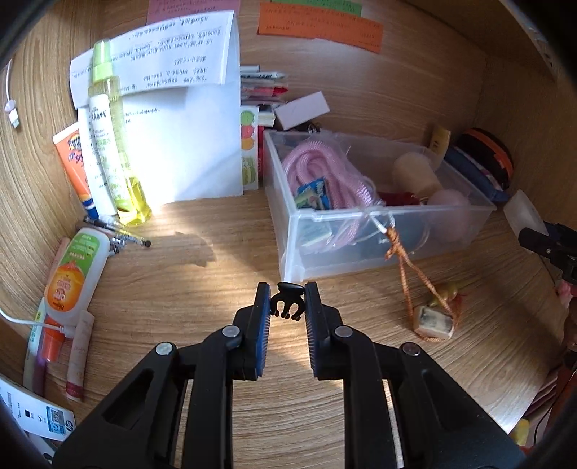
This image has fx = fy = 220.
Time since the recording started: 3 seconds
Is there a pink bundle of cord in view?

Yes, there is a looped pink cord in view.

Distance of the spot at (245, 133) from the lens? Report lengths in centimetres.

23.8

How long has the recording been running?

3 seconds

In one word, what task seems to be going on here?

Tidying

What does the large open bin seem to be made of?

Clear plastic

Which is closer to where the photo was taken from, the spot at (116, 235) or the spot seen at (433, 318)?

spot seen at (433, 318)

